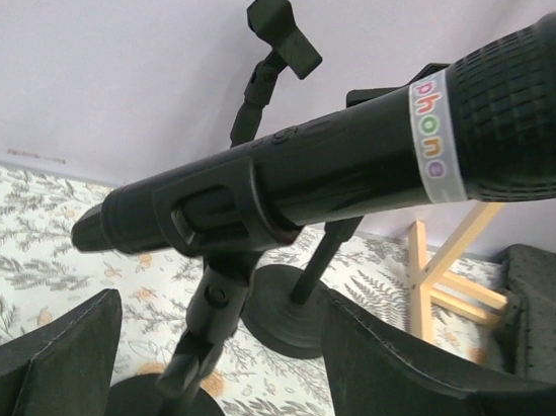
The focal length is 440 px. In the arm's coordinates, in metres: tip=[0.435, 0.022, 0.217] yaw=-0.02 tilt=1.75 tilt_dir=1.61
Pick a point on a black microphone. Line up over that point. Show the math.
Black microphone: pixel (522, 127)
Going straight down, the gripper lands at: (182, 390)
Offset right in the image ≈ 0.047 m
Offset up in the image ≈ -0.012 m (measured parallel to the ground, though from here the point appears above the landing spot)
Image right, in the arm's axes = (cos(yaw), sin(yaw)) = (cos(-0.02), sin(-0.02)) = (1.000, -0.020)
Image up, in the arm's axes = (-sin(yaw), cos(yaw)) = (0.020, 1.000)
Move = offset right · image right + offset up · image up = 0.047 · (1.000, -0.020) + (-0.012) · (0.020, 1.000) = (0.047, -0.013) m
Target = tip + move = (0.435, 0.022) + (0.047, -0.013) = (0.482, 0.009) m
Length of the move = √(0.047² + (-0.013)²) = 0.049 m
Already lined up (within 0.02 m)? 0.049 ≥ 0.02, so no
